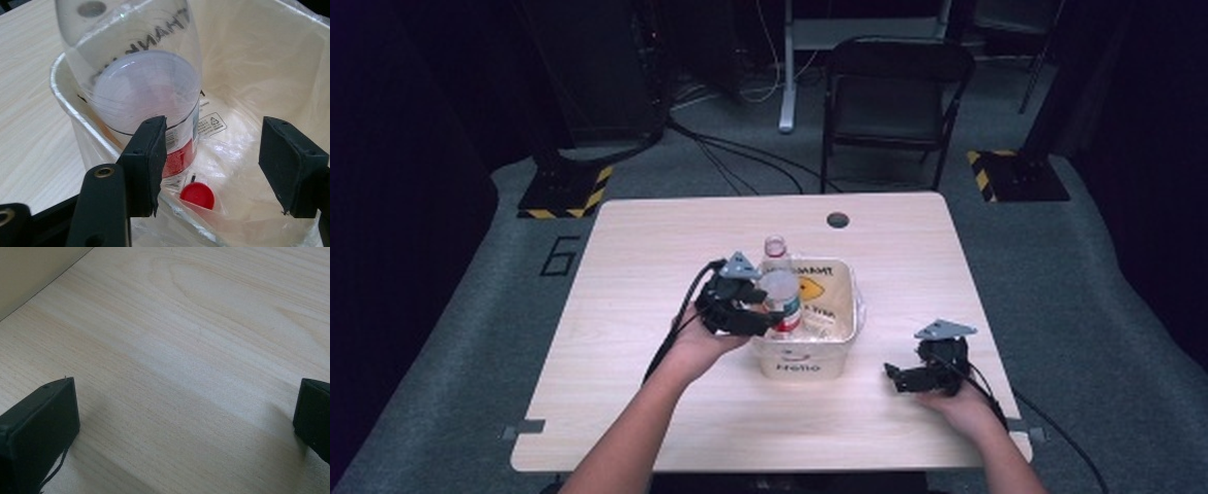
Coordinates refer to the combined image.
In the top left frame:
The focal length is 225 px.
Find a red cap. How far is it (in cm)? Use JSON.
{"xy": [197, 196], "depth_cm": 21.6}
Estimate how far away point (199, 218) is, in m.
0.089
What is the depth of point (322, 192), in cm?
7.4
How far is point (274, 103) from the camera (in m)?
0.230
